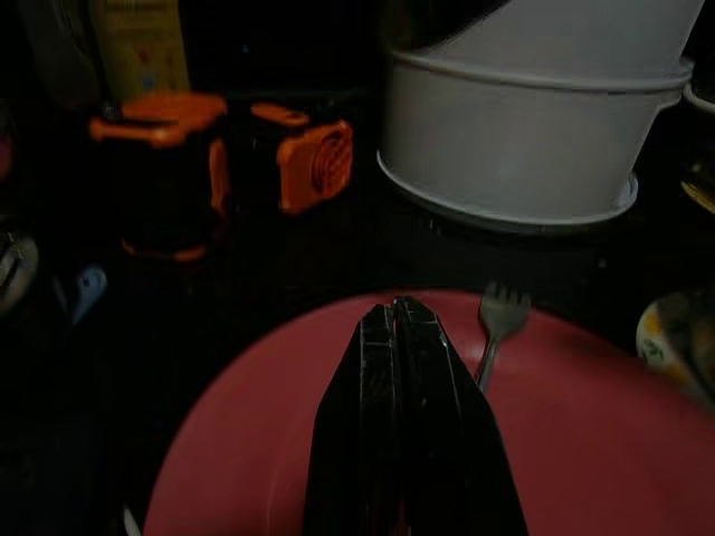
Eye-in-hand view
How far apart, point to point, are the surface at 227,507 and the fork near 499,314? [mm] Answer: 153 mm
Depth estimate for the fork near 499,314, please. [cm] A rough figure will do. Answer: 23 cm
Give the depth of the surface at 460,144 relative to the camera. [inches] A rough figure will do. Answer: 13 in
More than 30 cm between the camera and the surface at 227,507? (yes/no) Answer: No
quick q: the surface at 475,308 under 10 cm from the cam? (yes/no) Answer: No
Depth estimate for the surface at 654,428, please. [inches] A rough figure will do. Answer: 7 in
